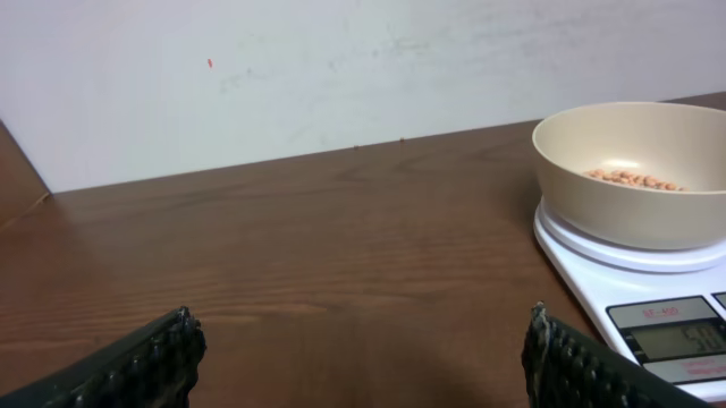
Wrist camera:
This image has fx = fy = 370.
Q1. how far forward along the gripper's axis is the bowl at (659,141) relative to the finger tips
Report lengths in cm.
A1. Close to 26cm.

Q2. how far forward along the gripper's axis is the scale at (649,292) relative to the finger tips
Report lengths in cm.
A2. Close to 14cm.

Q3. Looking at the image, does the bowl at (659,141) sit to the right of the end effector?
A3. yes

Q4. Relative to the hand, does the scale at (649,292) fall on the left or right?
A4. Right, as far as I can tell.

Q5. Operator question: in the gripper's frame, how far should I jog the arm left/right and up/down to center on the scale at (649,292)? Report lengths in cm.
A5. Move 20cm to the right and 10cm down.

